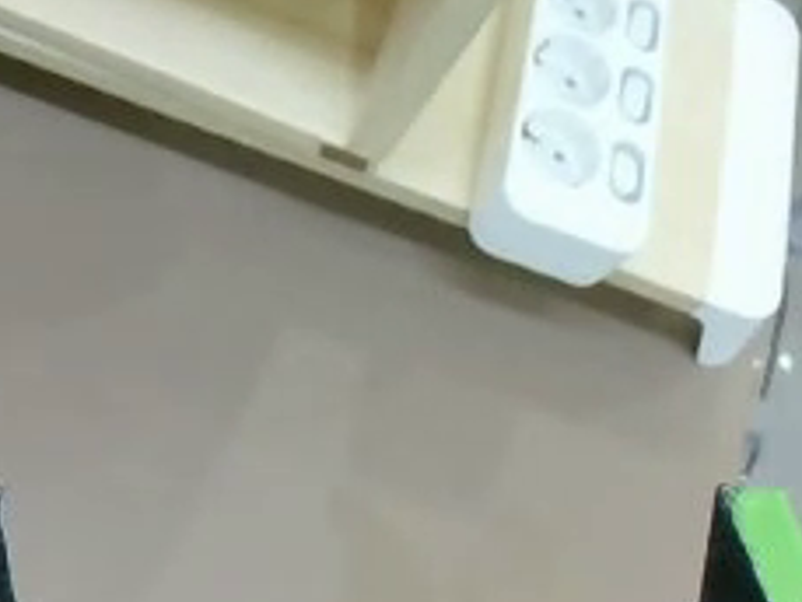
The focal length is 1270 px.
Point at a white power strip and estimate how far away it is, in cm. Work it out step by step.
Position in the image: (572, 166)
Opposite edges: (498, 85), (660, 114)
Size in the image = √((660 − 498)² + (114 − 85)²) = 165 px
Physical size ≈ 7.6 cm
Distance = focal length × physical size / size in the image = 1270 × 7.6 / 165 = 58.5 cm
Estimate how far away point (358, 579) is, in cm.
52.4
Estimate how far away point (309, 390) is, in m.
0.556
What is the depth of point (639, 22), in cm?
58.5
